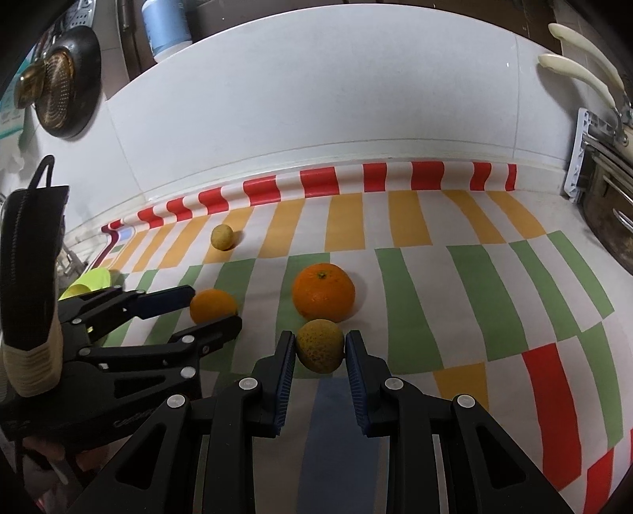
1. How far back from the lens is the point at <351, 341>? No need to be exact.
0.11 meters
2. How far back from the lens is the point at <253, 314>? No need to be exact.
0.18 meters
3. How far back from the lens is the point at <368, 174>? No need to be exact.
0.27 meters
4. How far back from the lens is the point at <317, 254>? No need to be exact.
0.22 meters
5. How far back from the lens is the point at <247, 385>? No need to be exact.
0.08 meters
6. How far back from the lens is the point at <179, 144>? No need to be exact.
0.27 meters
